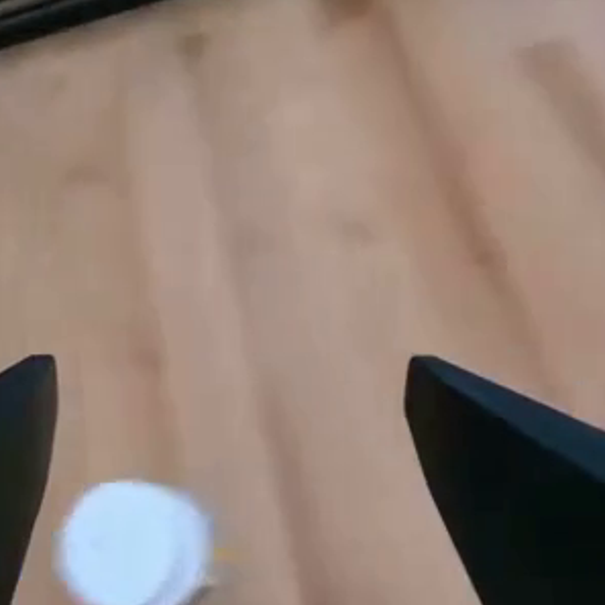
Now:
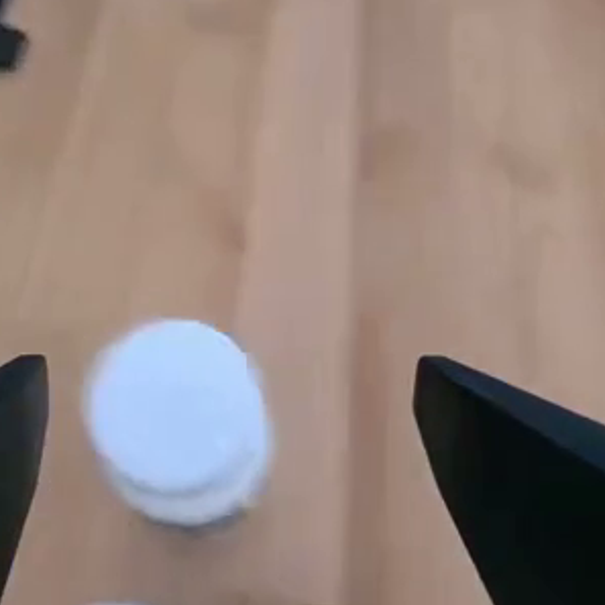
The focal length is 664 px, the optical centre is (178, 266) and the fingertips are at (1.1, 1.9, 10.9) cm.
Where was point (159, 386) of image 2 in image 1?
[113, 539]
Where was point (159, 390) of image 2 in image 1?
[114, 542]
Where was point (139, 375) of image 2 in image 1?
[98, 531]
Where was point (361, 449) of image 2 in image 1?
[290, 507]
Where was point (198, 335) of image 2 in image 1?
[132, 493]
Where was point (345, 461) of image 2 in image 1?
[280, 522]
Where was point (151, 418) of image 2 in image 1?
[114, 564]
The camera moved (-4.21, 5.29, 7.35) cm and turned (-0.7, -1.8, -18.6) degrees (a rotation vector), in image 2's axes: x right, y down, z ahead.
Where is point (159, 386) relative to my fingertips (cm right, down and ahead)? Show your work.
In image 1: (113, 539)
Lens distortion: small
Without the rotation = (113, 539) rotated by (0.7, 1.8, 18.6) degrees = (52, 497)
Parallax in y = 497 - 386 = 111 px
Pixels from centre = 497 - 266 = 231 px
Depth = (focal length × move down - pixels from centre × move ahead) / parallax = (664 × 5.29 - 231 × 7.35) / 111 = (3512.56 - 1697.85) / 111 = 1814.71 / 111 = 16.3 cm
Right of the camera = (x - centre x) × depth / focal length = (159 - 178) × 16.3 / 664 = -0.5 cm
Down from the camera = (y - centre y) × depth / focal length = (386 - 266) × 16.3 / 664 = 2.9 cm
From the fingertips = (right, down, depth) - fingertips = (-0.5, 2.9, 16.3) - (1.1, 1.9, 10.9) = (-1.6, 1.0, 5.4) cm
Would closing now pinch that exact spot? no
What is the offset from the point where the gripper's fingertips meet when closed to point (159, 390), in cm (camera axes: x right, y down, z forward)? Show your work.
In image 1: (114, 542)
Lens distortion: small
Without the rotation = (114, 542) rotated by (0.7, 1.8, 18.6) degrees = (52, 500)
Parallax in y = 500 - 390 = 110 px
Pixels from centre = 500 - 266 = 234 px
Depth = (focal length × move down - pixels from centre × move ahead) / parallax = (664 × 5.29 - 234 × 7.35) / 110 = (3512.56 - 1719.9) / 110 = 1792.66 / 110 = 16.3 cm
Right of the camera = (x - centre x) × depth / focal length = (159 - 178) × 16.3 / 664 = -0.5 cm
Down from the camera = (y - centre y) × depth / focal length = (390 - 266) × 16.3 / 664 = 3.0 cm
From the fingertips = (right, down, depth) - fingertips = (-0.5, 3.0, 16.3) - (1.1, 1.9, 10.9) = (-1.6, 1.1, 5.4) cm
Would closing now pinch that exact spot? no
